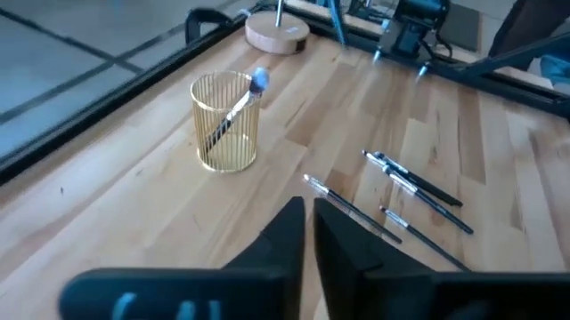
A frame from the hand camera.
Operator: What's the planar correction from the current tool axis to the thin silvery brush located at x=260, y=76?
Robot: Shift 4.0 centimeters to the left and 3.6 centimeters up.
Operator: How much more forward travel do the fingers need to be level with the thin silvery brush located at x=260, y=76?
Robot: That'd be 23.5 centimeters.
